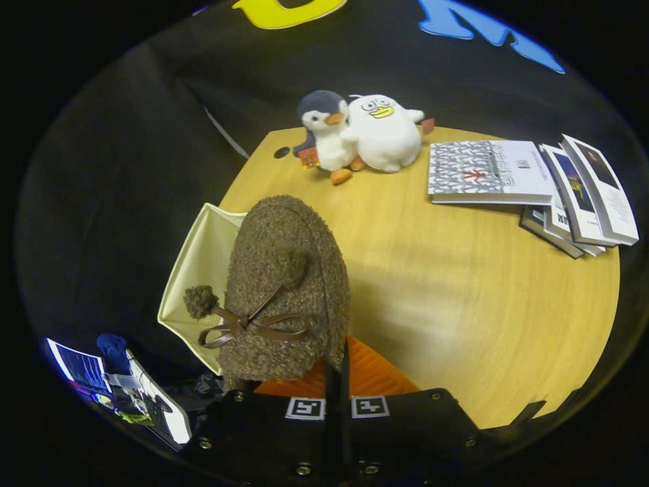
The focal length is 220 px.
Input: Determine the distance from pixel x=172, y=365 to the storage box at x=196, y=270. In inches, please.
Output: 39.5in
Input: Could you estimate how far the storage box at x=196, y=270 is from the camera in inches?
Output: 15.3in
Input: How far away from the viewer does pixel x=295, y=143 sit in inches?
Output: 27.0in
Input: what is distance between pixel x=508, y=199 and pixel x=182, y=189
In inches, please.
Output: 42.9in
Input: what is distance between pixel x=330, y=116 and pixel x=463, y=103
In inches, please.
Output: 13.5in
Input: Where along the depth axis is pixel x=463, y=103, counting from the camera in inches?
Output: 14.0in
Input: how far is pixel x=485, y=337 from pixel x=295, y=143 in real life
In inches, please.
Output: 31.5in
